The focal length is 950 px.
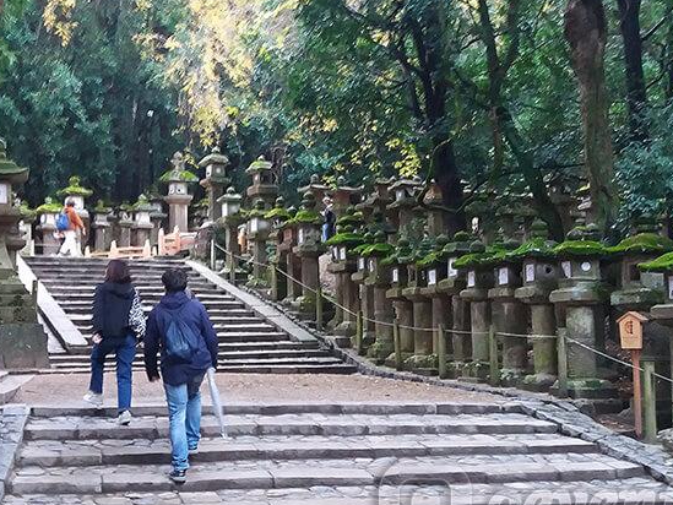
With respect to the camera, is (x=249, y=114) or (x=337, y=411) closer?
(x=337, y=411)

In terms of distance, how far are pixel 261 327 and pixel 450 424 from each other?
8658 millimetres

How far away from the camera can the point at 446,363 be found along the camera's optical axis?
13984 mm

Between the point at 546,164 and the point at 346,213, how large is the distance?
17.9 ft

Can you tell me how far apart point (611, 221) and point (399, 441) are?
528cm

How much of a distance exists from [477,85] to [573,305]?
265 inches

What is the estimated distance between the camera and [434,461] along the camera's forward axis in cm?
854

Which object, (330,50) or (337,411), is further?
(330,50)

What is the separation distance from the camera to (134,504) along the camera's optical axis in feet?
22.9

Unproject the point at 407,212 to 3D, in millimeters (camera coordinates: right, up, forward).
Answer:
(1344, 755, 18237)

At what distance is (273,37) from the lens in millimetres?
23066

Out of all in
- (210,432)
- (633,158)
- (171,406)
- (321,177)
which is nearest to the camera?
(171,406)

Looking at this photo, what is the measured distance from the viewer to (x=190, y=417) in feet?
25.4

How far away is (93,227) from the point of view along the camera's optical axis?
30648 mm

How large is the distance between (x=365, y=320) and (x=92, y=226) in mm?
16624

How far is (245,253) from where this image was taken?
22.7 m

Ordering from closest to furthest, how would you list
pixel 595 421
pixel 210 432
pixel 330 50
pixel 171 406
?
pixel 171 406 < pixel 210 432 < pixel 595 421 < pixel 330 50

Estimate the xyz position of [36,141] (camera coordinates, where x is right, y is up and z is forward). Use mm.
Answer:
(-9754, 3606, 30516)

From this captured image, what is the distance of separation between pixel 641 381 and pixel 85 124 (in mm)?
24636

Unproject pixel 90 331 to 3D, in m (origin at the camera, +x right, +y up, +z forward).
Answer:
(-4.35, -1.40, 16.57)

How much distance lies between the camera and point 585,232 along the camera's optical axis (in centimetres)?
1217

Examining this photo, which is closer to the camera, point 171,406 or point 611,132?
point 171,406

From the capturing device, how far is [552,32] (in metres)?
17.0
